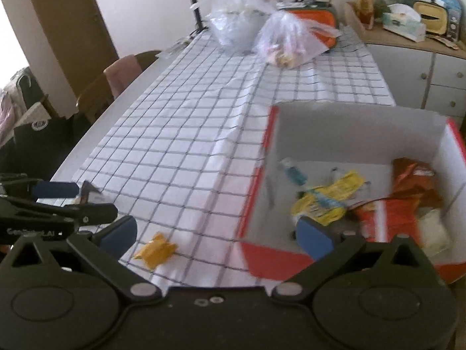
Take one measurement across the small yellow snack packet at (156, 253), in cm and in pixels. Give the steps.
Real size ≈ 3.5 cm
Edge pixels: (146, 243), (165, 262)
Size in the image = √((165 - 146)² + (262 - 243)²) = 27 px
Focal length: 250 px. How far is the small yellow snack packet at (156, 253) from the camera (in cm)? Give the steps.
Depth = focal length × real size / size in the image = 250 × 3.5 / 27 = 32.4 cm
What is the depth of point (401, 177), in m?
0.27
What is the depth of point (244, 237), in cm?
21.0
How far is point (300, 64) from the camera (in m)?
0.60
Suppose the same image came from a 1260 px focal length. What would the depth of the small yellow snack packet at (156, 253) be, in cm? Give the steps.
Depth = focal length × real size / size in the image = 1260 × 3.5 / 27 = 163.3 cm
